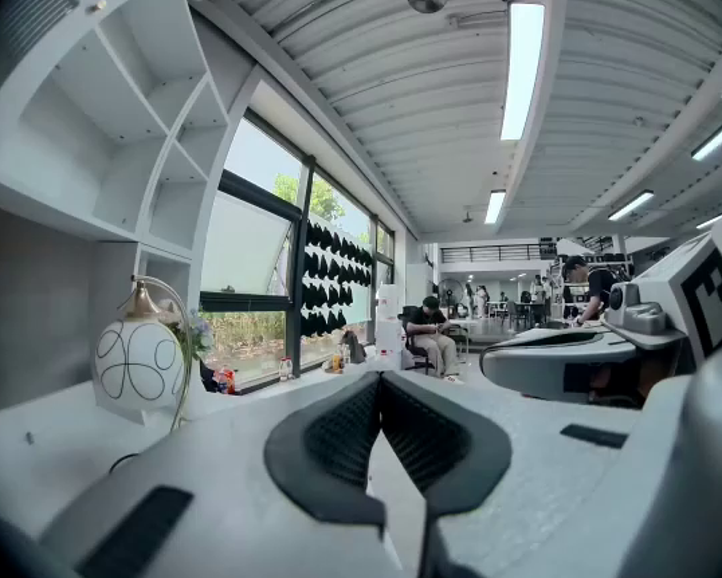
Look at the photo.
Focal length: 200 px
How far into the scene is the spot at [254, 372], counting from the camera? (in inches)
around 61.8 inches
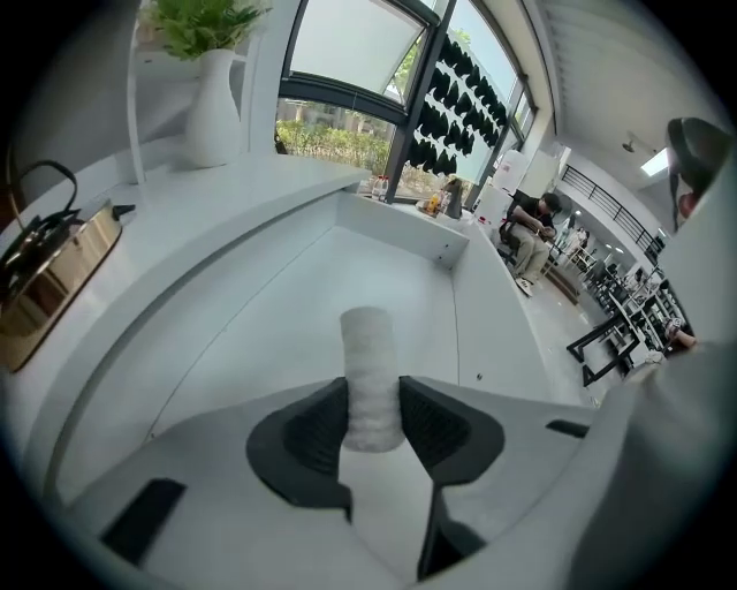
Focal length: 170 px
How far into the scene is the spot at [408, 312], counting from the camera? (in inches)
around 10.2 inches
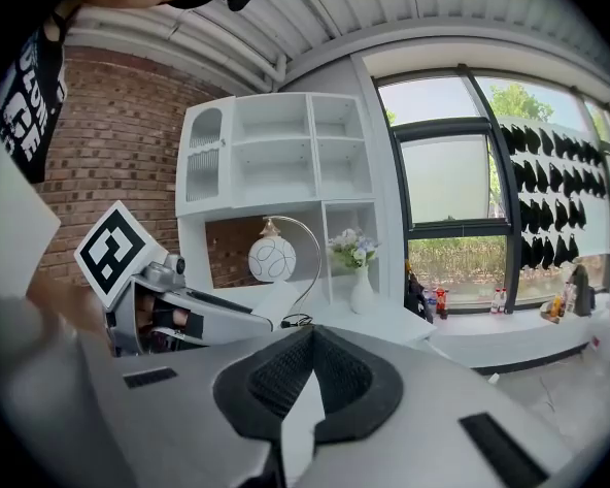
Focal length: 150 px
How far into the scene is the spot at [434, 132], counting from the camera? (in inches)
around 33.1 inches
